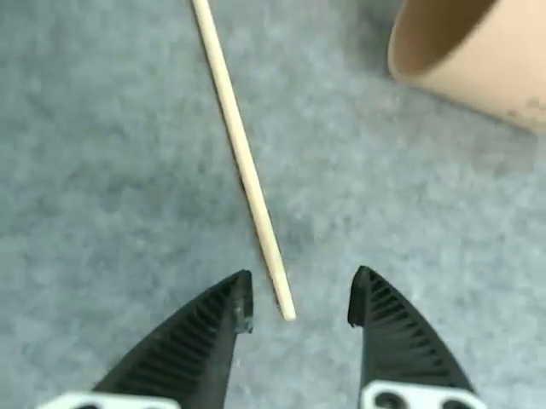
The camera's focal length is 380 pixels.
1. Tell me how far into the scene the point at <463, 203> sits, measured from the camera. Measure in centimetres.
~20.4 cm
2. Tell me how far into the scene the point at <350, 14> sits, measured from the camera. Measure in centimetres.
~20.7 cm
3. Tell me how far into the scene the point at <450, 114> sits, measured from the camera. Measure in centimetres.
~21.0 cm
4. Tell me how far into the scene the point at <275, 113> sits, measured from the camera. Measure in centimetres.
~18.9 cm
5. Tell me how far into the scene the point at <387, 298> sits, measured from the camera. Measure in centimetres.
~11.2 cm
